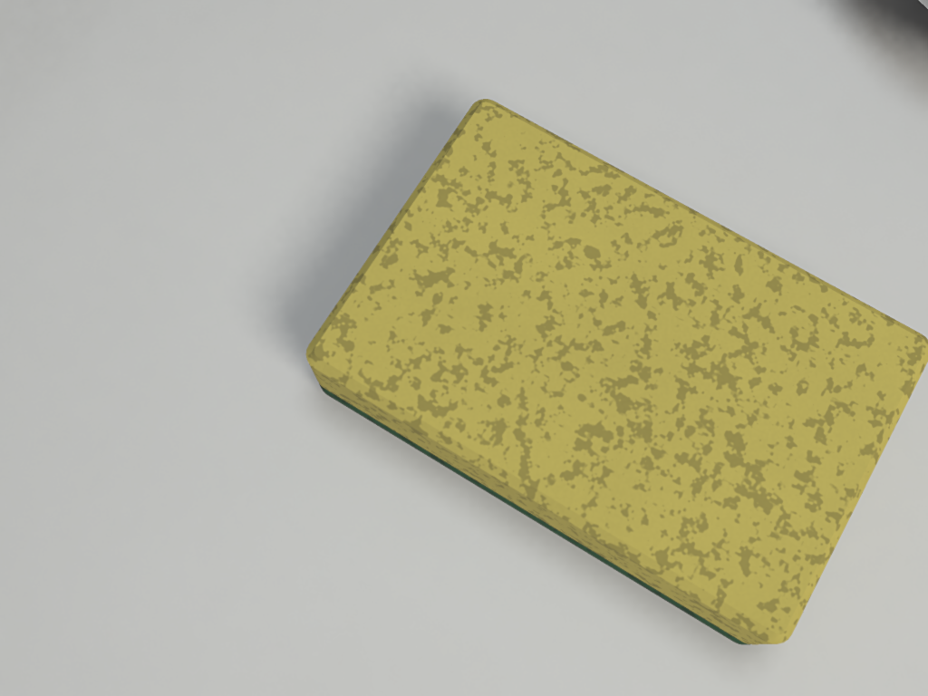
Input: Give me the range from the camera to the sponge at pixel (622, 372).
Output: Around 21.6 cm.
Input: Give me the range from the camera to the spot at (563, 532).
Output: Around 22.4 cm.
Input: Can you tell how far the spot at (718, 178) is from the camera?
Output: Around 25.8 cm.
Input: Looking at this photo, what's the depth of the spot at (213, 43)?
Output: Around 26.8 cm.
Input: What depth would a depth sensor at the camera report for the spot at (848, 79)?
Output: Around 26.7 cm.
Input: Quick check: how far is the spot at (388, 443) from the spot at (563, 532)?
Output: Around 4.5 cm.
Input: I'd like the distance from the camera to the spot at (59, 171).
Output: Around 25.7 cm.
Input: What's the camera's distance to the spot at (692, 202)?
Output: Around 25.6 cm.
